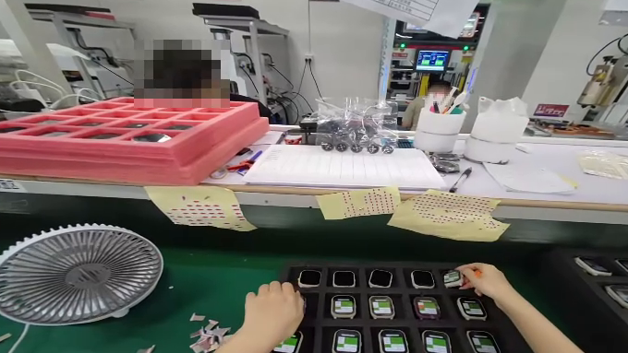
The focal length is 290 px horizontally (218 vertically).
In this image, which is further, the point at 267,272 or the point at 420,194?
the point at 267,272

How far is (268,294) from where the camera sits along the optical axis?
0.392m

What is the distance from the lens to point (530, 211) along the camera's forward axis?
0.396 meters

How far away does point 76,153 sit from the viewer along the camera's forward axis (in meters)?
0.441

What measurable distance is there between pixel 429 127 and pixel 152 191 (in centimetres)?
51.7

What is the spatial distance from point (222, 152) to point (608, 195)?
63.0cm

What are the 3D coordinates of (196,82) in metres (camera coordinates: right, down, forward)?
(-0.493, -0.525, 1.421)

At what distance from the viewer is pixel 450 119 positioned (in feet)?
1.883

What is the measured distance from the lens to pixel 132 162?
43.5 cm

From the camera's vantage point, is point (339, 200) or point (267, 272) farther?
point (267, 272)

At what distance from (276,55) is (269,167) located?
3.092 m

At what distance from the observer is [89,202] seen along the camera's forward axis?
3.257 ft

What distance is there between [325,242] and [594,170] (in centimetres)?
57.4

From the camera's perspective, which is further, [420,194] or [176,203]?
[176,203]

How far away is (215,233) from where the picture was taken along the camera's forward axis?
70.1cm

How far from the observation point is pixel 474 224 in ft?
1.418

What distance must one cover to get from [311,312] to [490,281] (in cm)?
27.8

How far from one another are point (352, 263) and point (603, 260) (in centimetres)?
43.3

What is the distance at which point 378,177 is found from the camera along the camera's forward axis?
46.3cm

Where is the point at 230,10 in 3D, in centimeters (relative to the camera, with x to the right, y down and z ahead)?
(-47.2, -128.3, 201.6)

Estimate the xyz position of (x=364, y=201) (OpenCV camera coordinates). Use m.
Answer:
(0.078, 0.050, 0.437)
